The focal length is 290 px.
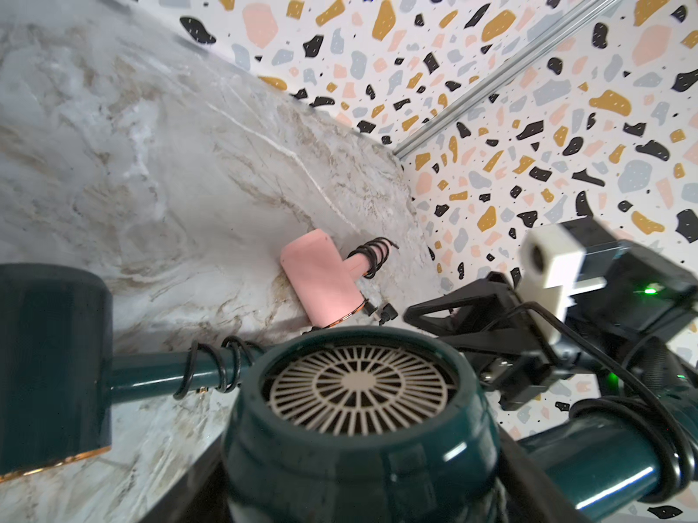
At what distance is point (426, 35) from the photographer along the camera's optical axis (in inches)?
21.99

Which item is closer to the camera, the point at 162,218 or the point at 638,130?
the point at 162,218

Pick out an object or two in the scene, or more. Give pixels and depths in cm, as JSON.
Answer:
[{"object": "pink dryer", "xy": [318, 276], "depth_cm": 36.0}]

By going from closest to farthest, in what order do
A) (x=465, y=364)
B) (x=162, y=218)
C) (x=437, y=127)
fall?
(x=465, y=364), (x=162, y=218), (x=437, y=127)

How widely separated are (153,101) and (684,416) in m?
0.550

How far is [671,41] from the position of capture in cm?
53.9

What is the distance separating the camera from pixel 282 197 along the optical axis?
1.475ft

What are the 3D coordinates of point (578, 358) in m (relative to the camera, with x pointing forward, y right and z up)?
(0.228, 0.188, -0.074)

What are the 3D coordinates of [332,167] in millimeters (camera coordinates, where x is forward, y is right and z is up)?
(573, -31, 169)

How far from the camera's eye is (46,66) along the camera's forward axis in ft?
0.945

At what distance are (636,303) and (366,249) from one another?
328 mm

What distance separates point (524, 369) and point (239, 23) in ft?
1.794

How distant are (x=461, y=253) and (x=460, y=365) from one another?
0.754 meters

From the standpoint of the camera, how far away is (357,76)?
59.6 cm

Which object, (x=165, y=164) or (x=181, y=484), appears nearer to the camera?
(x=181, y=484)

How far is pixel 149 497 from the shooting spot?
0.773 feet

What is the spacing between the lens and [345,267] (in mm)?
392

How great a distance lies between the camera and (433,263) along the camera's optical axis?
778 mm
